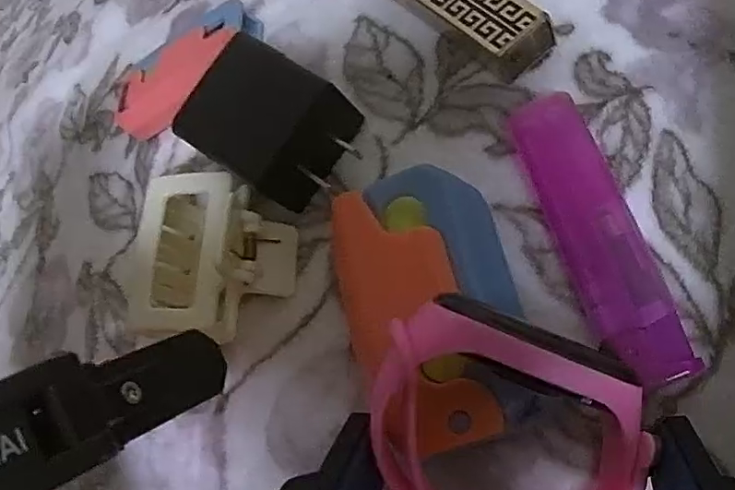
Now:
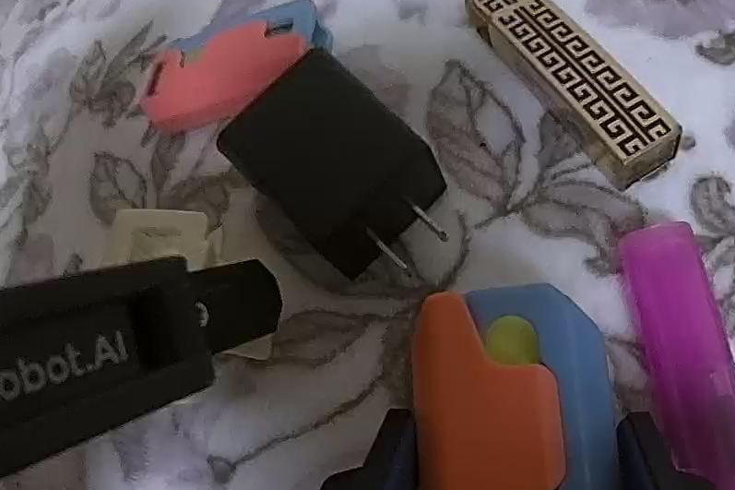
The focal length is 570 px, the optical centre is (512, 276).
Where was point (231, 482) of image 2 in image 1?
[226, 410]
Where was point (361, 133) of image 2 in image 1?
[277, 88]
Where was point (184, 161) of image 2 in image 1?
[161, 159]
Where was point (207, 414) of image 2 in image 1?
hidden
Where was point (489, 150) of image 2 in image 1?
[395, 80]
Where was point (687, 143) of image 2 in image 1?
[565, 29]
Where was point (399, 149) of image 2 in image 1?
[308, 92]
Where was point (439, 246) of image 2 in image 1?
[359, 166]
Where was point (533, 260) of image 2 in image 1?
[441, 159]
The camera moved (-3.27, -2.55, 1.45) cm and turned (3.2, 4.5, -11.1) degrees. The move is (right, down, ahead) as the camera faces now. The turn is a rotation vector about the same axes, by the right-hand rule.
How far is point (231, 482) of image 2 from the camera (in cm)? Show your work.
Match in image 1: (226, 410)
Lens distortion: too large to triangulate
Estimated depth: about 13.8 cm
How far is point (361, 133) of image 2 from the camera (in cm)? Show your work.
Match in image 1: (277, 88)
Lens distortion: too large to triangulate
Estimated depth: about 13.7 cm
